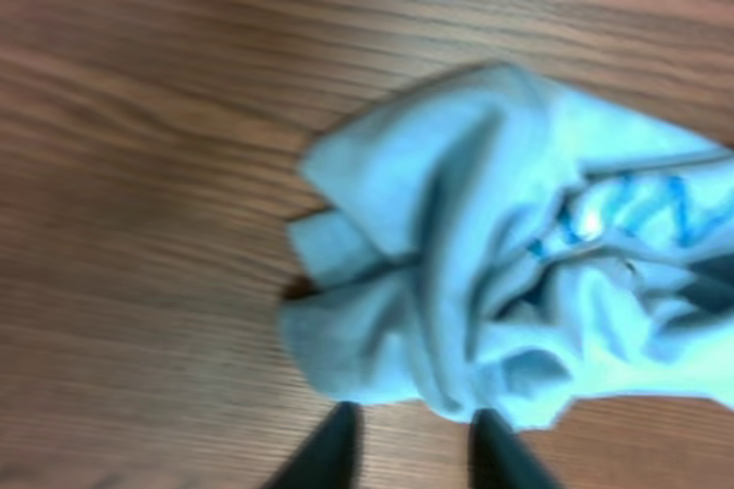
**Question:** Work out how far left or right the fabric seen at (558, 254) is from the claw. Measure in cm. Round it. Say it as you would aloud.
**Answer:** five centimetres right

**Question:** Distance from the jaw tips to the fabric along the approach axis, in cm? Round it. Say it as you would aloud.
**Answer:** eight centimetres

